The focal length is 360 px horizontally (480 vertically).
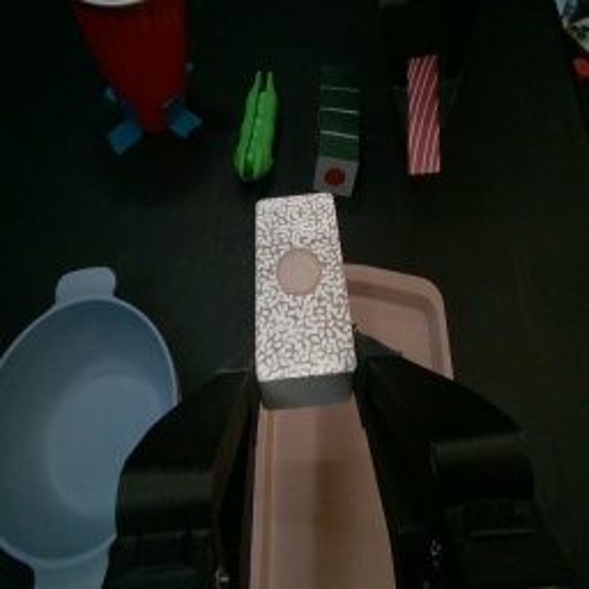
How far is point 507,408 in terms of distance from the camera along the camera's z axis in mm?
292

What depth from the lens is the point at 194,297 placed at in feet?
1.005

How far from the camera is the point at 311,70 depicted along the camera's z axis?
40.0 centimetres

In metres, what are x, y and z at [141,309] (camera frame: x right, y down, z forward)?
(-0.129, 0.008, 0.301)

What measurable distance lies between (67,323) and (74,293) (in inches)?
0.76

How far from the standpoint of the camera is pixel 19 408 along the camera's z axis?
241 millimetres

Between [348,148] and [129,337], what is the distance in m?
0.210

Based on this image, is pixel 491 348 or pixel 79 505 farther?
pixel 491 348

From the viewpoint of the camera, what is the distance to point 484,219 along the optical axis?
1.143 feet

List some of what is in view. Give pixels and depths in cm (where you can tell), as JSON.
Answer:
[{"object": "pale blue round dish", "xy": [81, 426], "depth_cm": 26.4}, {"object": "green sushi roll", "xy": [258, 120], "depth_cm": 33.5}, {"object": "pink tray", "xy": [332, 488], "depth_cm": 26.5}, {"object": "red bowl", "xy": [139, 47], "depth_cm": 28.1}, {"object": "white speckled block", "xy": [300, 304]}]

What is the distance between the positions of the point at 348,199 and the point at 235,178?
10.9 centimetres

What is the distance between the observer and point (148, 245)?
320 millimetres

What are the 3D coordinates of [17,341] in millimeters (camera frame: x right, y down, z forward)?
(-181, 22, 232)

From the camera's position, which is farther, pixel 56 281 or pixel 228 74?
pixel 228 74

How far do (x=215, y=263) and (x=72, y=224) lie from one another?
0.438ft

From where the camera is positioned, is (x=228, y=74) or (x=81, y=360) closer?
(x=81, y=360)

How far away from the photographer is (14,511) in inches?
8.49

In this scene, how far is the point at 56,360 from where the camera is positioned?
0.255m
